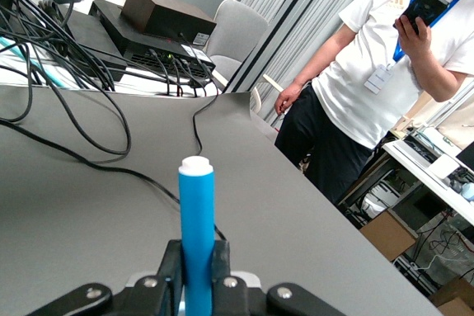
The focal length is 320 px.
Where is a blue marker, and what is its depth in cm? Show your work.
Pixel: (195, 225)
Edges: (183, 252), (213, 251)
Span in pixels = sqrt((213 - 183)^2 + (252 - 251)^2) = 30 px
Real span: about 1.4 cm
Distance = focal length * real span / span in pixels = 320 * 1.4 / 30 = 14.9 cm
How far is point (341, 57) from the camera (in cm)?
118.0
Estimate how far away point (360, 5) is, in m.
1.163
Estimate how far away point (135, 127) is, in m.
0.477
